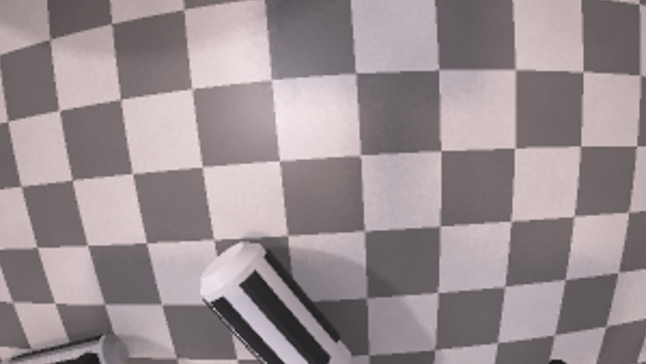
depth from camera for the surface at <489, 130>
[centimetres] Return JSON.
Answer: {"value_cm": 10.9}
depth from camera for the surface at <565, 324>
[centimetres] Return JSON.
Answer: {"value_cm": 12.4}
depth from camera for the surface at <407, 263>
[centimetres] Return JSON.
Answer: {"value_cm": 11.9}
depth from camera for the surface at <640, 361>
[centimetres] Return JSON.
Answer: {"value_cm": 12.8}
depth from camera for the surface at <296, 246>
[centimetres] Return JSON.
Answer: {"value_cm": 11.9}
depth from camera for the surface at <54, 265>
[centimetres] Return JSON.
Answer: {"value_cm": 12.3}
